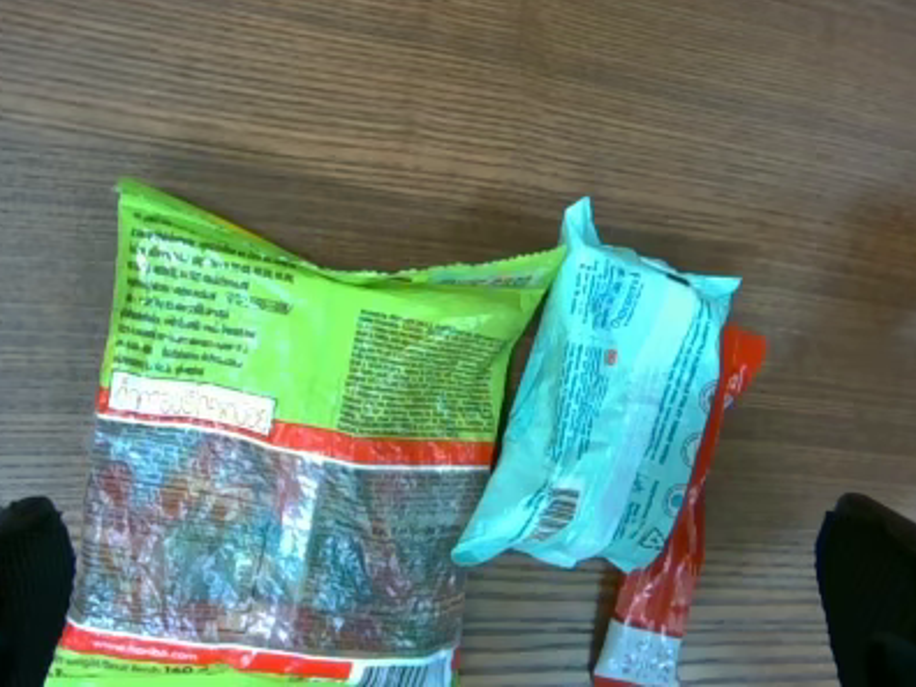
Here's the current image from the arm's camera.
Q1. Relative to the gripper, how far over to the left or right is the green snack bag at pixel 299,396?
A1. It's 45 millimeters to the left.

Q2. how much do we shift the wrist sideways to center the fingers on the teal packet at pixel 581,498
A2. Probably 44 millimeters to the right.

Q3. The teal packet is how far from the camera?
A3. About 248 millimeters.

Q4. Is the green snack bag at pixel 299,396 still farther away than 94 millimeters along the line the tool tip is pointing?
A4. Yes.

